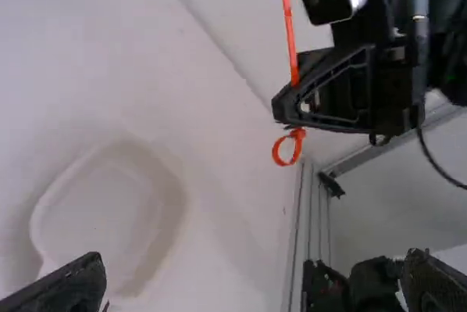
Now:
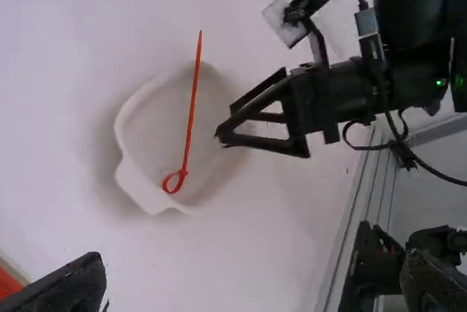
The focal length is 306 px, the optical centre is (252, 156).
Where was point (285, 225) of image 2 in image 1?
[232, 286]
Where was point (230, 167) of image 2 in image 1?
[167, 242]
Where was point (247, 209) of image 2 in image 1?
[191, 280]
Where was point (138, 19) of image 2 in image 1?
[48, 101]
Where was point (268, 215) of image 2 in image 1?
[213, 280]
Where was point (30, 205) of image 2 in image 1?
out of view
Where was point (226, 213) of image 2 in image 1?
[169, 291]
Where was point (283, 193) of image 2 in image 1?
[225, 253]
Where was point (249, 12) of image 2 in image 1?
[168, 75]
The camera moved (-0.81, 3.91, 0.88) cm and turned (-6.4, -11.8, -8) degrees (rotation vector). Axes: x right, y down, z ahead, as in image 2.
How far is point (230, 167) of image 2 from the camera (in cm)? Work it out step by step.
Match in image 1: (167, 242)
Lens distortion: small
Corrected for the turn = (167, 242) rotated by (6.4, 11.8, 8) degrees = (225, 196)
Disparity in y = 196 − 167 = 29 px
Pixels from centre = 196 − 156 = 40 px
Depth = (focal length × move down − pixels from centre × move ahead) ÷ disparity = (306 × 3.91 − 40 × 0.88) ÷ 29 = (1196.46 − 35.2) ÷ 29 = 1161.26 ÷ 29 = 40.0 cm
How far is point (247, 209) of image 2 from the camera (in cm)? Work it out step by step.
Match in image 1: (191, 280)
Lens distortion: small
Corrected for the turn = (191, 280) rotated by (6.4, 11.8, 8) degrees = (242, 235)
Disparity in y = 235 − 209 = 26 px
Pixels from centre = 235 − 156 = 79 px
Depth = (focal length × move down − pixels from centre × move ahead) ÷ disparity = (306 × 3.91 − 79 × 0.88) ÷ 26 = (1196.46 − 69.52) ÷ 26 = 1126.94 ÷ 26 = 43.3 cm
